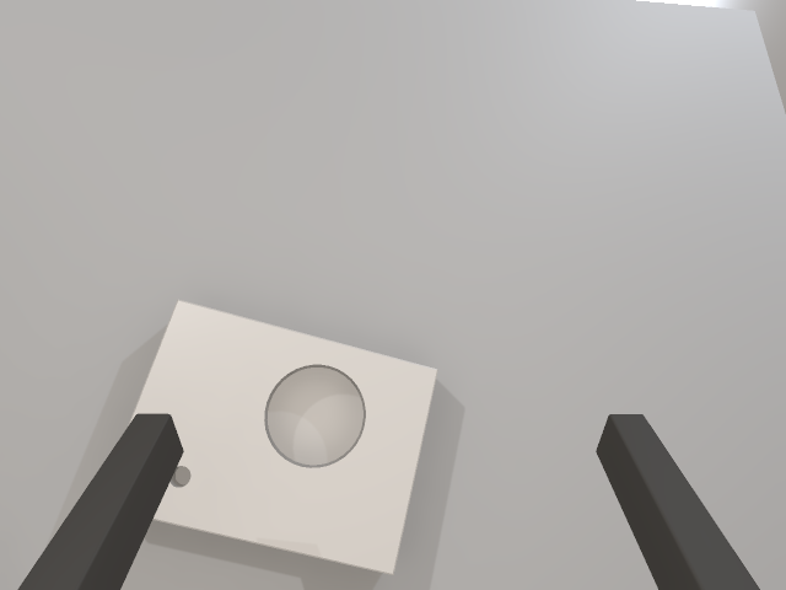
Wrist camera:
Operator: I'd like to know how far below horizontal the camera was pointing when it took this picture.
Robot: approx. 73 degrees
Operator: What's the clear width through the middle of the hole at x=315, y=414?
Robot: approx. 30 mm
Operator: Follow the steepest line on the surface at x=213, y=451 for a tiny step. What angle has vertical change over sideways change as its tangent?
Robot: approx. 0 degrees
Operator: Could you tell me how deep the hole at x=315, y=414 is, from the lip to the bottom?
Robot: approx. 8 mm
